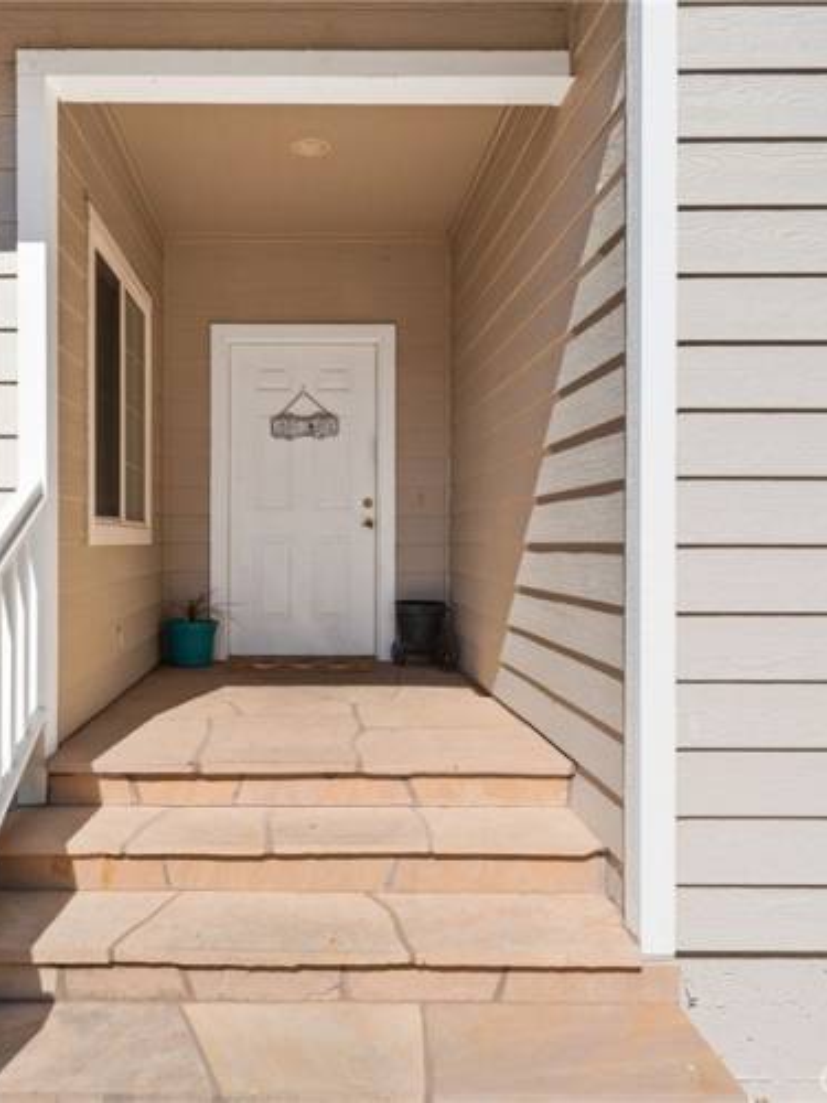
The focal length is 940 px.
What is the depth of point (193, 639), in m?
4.96
